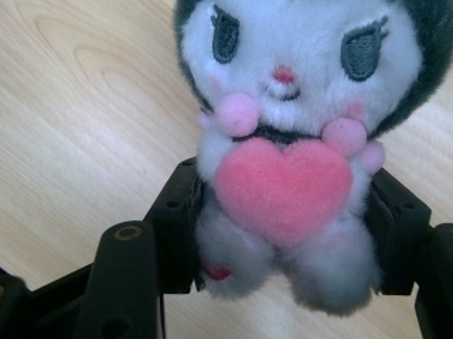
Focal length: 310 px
Prompt: To move the plush toy toward the middle of the image, do I slide it right or left?
Response: Left

Prompt: Trimming the image upward from its lower edge, which of the plush toy or the pink heart is the first to be trimmed off?
Response: The pink heart

